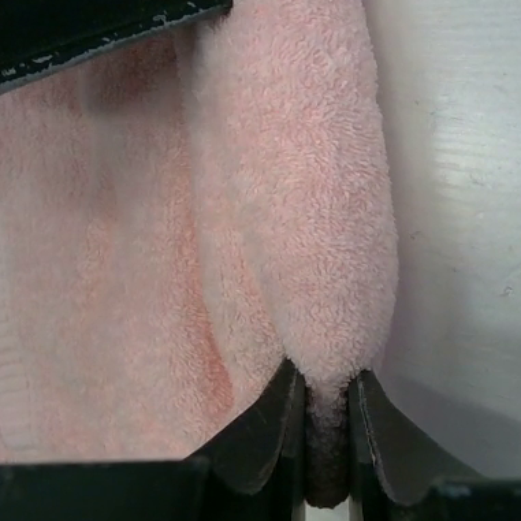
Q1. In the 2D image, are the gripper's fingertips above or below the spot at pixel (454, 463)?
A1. above

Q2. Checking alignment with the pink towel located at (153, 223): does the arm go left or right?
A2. left

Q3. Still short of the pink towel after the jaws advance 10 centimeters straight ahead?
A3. nope

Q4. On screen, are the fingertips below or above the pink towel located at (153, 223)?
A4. below

